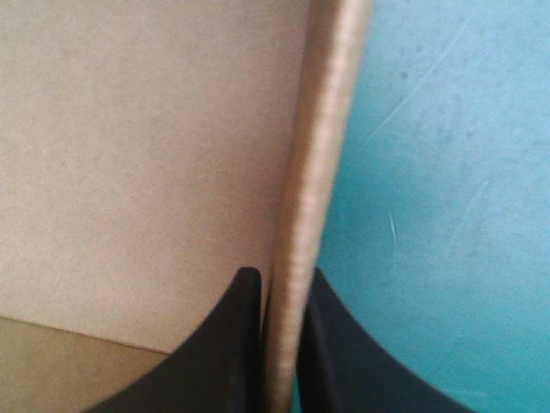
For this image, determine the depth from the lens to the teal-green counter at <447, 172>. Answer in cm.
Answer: 15.2 centimeters
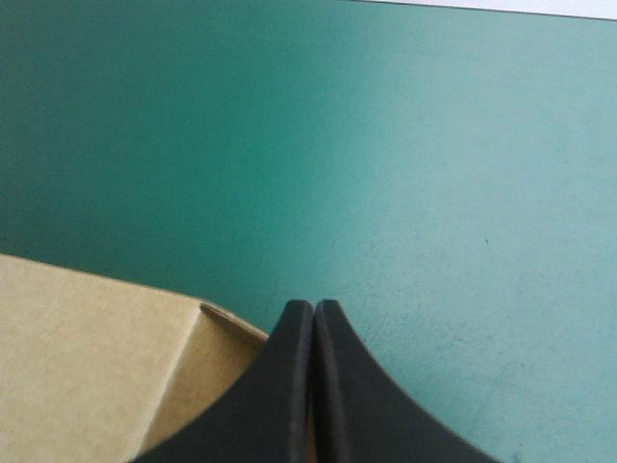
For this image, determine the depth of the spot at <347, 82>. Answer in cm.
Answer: 44.4 centimeters
